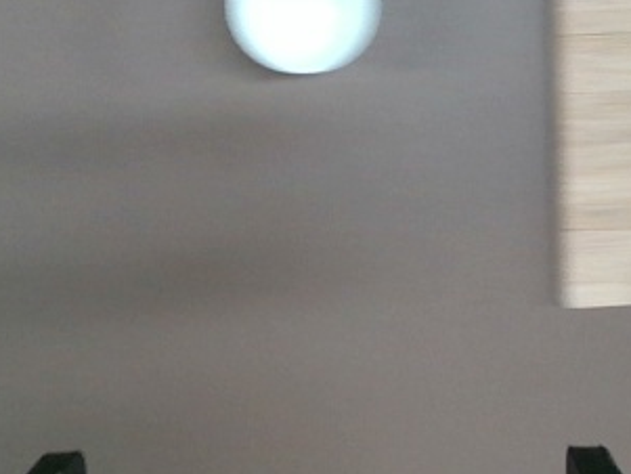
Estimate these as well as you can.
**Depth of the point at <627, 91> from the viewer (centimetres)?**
52.2

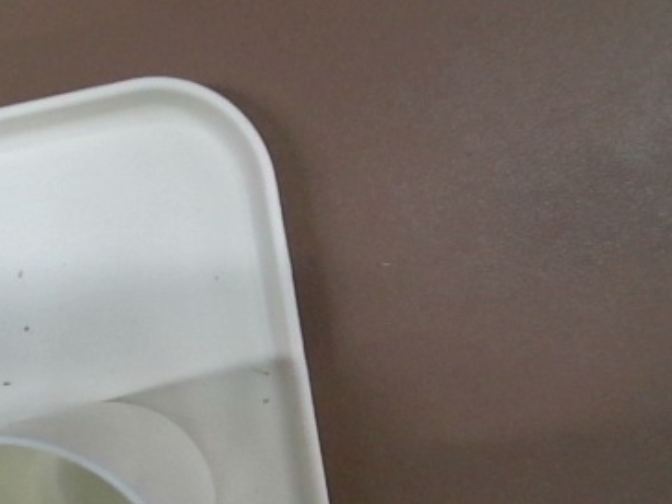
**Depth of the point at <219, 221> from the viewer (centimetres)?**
20.2

